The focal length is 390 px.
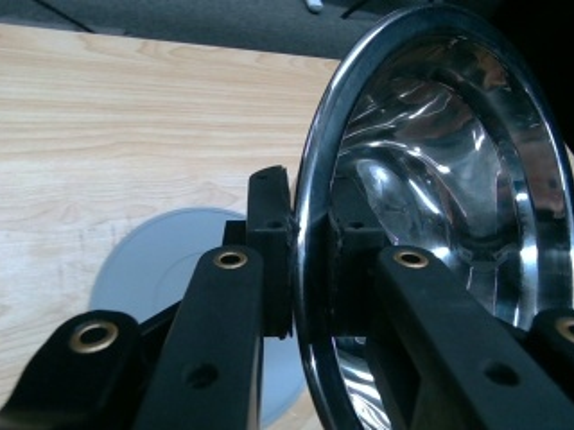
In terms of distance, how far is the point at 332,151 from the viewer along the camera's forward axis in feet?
0.315

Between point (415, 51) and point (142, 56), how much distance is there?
0.299m

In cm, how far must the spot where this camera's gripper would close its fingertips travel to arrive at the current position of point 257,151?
24.9

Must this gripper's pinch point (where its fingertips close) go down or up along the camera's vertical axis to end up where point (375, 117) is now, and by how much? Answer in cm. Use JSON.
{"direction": "up", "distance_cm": 3.4}

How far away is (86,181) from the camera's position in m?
0.277

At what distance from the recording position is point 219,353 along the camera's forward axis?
5.5 cm

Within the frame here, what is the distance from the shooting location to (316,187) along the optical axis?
0.306 feet

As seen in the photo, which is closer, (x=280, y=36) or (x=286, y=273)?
(x=286, y=273)

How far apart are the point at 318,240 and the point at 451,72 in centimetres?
10.5

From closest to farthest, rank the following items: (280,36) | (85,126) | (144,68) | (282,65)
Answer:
(85,126) → (144,68) → (282,65) → (280,36)

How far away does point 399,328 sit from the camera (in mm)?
69

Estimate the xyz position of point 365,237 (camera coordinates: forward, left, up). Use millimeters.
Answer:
(83, -16, -5)

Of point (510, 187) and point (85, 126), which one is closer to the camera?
point (510, 187)

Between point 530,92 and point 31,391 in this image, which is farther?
point 530,92

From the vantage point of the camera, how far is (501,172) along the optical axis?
17.5 cm

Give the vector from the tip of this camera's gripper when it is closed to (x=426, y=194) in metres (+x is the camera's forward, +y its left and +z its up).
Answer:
(0.066, -0.060, 0.005)

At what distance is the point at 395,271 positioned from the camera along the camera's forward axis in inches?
2.96

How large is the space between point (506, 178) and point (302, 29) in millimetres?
1206

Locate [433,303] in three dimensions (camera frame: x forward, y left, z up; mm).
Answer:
(66, -24, -15)

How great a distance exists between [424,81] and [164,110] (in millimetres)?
244

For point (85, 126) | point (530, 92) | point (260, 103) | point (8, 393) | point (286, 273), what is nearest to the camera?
point (286, 273)

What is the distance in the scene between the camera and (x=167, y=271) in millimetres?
264

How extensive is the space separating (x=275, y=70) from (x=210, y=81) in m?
0.078

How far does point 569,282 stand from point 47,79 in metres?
0.369

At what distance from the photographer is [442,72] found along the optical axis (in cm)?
15.3

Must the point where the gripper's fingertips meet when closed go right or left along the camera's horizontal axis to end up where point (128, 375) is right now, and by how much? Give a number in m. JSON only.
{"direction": "left", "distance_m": 0.025}

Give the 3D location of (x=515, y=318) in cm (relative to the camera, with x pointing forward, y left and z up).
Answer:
(17.7, -10.2, -4.6)
